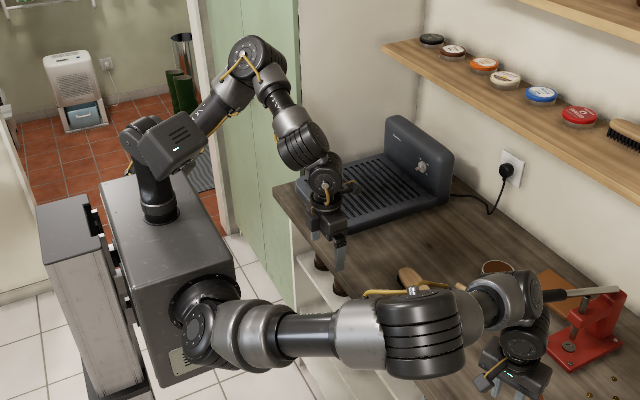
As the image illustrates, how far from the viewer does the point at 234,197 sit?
2.783 m

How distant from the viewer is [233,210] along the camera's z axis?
2906 mm

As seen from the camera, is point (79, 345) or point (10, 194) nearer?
point (79, 345)

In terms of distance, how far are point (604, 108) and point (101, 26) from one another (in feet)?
12.026

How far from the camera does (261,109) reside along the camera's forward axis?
6.559 feet

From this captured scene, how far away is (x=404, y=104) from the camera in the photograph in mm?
1864

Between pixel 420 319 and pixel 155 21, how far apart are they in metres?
4.007

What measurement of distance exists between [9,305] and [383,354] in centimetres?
244.6

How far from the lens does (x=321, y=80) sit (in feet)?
5.476

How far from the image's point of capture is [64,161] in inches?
142.76

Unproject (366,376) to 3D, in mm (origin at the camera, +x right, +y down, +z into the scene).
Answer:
(152, 578, 1835)

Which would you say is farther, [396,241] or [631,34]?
[396,241]

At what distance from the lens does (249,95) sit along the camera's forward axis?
4.074ft

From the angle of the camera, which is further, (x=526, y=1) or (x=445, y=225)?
(x=445, y=225)

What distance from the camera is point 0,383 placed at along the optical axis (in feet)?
7.331

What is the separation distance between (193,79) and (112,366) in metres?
3.385

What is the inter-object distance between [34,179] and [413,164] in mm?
2701

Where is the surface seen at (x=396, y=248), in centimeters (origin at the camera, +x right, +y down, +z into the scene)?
(20.7, 13.1, 151.3)

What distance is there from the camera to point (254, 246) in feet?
8.806

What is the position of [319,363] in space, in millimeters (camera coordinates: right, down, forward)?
(-2, 632, 2165)

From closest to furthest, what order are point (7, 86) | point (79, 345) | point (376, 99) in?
point (79, 345) → point (376, 99) → point (7, 86)

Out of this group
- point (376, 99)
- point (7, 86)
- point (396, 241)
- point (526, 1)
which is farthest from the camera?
point (7, 86)

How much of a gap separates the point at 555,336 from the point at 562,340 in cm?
1.6
